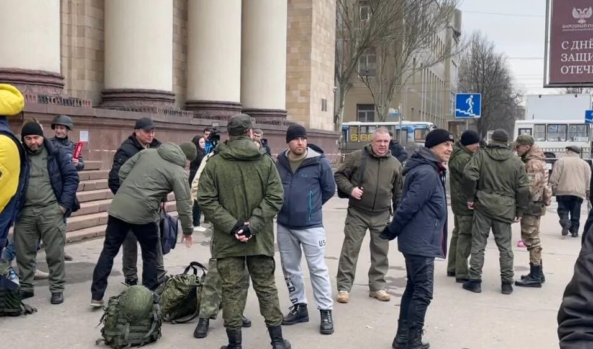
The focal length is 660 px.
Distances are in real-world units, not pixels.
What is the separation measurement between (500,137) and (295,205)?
321 centimetres

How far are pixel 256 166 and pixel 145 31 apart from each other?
9437mm

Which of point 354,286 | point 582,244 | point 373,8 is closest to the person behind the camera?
point 582,244

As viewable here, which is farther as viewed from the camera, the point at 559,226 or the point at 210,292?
the point at 559,226

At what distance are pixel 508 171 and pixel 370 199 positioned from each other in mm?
1818

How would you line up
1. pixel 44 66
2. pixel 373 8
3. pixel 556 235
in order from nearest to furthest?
pixel 44 66, pixel 556 235, pixel 373 8

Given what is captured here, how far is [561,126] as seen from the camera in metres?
35.2

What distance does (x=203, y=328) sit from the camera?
19.2ft

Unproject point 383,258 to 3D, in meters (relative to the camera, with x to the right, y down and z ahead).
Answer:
(0.99, 0.95, 7.62)

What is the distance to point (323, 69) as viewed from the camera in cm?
2550

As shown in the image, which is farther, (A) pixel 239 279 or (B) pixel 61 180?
(B) pixel 61 180

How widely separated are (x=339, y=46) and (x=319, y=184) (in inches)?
1241

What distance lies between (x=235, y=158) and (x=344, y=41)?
3241 centimetres

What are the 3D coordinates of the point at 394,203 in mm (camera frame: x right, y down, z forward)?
(1150, 339, 7832)

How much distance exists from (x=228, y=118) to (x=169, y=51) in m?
2.90

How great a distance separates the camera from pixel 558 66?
27.1m

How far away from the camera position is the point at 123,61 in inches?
547

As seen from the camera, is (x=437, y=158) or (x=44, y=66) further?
(x=44, y=66)

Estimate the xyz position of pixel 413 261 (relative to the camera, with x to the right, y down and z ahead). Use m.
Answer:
(0.95, 0.71, 5.42)

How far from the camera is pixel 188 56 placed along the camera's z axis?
1732 centimetres

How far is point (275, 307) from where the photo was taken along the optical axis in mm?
5351

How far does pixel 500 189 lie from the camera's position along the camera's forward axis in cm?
808

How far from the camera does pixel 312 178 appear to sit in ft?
21.4
